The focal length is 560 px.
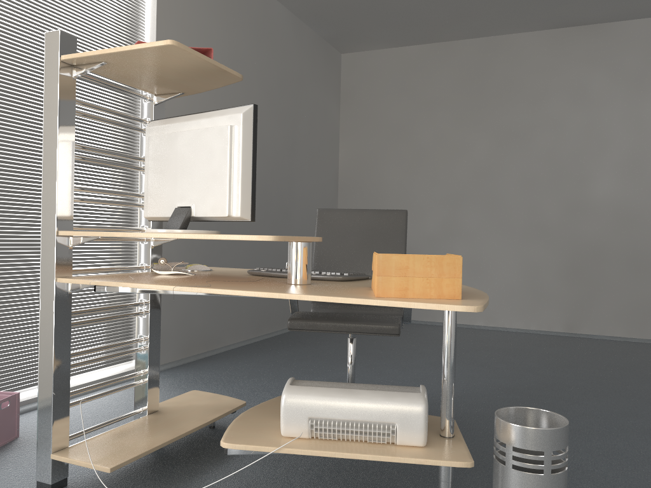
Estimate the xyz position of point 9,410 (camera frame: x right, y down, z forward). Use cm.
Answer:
(-132, 70, 236)

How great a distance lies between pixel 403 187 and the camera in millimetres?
6119

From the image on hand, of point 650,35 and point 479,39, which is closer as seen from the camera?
point 650,35

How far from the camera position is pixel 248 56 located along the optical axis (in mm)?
4596

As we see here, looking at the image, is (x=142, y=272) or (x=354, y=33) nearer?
(x=142, y=272)

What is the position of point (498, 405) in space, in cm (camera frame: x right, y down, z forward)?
(94, 88, 307)

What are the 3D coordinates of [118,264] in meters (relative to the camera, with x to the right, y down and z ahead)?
(-1.26, 0.12, 3.42)

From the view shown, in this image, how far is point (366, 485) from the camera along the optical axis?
2.03 meters

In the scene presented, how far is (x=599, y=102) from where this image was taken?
211 inches

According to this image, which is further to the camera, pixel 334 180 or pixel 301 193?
pixel 334 180

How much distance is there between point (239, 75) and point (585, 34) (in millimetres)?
4598

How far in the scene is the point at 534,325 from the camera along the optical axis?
5.59 m

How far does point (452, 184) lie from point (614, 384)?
9.25ft

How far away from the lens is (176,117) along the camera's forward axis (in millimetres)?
2004

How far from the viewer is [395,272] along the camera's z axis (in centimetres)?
149

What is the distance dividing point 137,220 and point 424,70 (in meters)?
3.75

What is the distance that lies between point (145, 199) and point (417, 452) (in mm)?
1274

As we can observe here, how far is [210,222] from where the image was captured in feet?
13.7

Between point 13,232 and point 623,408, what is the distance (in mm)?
3305

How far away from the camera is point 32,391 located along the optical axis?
2943mm

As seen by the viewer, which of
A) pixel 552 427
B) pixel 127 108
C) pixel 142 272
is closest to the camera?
pixel 552 427

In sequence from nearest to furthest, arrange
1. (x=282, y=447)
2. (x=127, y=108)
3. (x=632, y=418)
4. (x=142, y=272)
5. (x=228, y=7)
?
(x=282, y=447), (x=142, y=272), (x=632, y=418), (x=127, y=108), (x=228, y=7)

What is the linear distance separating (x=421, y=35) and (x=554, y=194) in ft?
6.85
